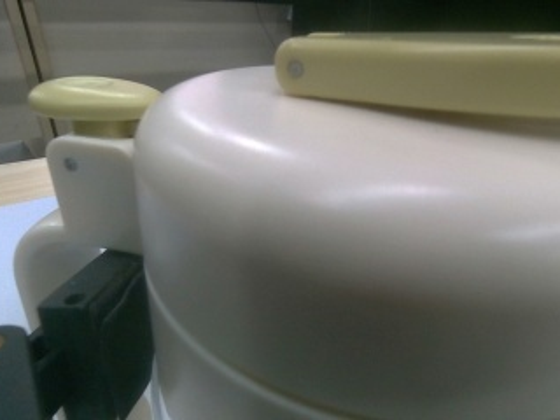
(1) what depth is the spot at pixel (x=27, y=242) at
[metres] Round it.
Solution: About 0.10 m.
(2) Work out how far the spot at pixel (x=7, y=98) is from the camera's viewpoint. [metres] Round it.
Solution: About 1.13 m.
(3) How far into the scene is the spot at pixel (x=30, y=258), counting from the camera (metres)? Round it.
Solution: About 0.10 m.
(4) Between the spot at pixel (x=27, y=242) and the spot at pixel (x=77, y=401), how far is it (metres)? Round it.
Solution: About 0.05 m.
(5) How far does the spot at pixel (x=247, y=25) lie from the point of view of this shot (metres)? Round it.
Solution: About 1.40 m.
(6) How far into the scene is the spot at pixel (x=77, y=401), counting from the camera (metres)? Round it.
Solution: About 0.07 m.
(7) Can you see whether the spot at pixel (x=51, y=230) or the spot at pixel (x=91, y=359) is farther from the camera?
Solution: The spot at pixel (x=51, y=230).
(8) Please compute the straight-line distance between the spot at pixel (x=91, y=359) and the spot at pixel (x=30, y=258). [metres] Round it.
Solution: About 0.05 m.
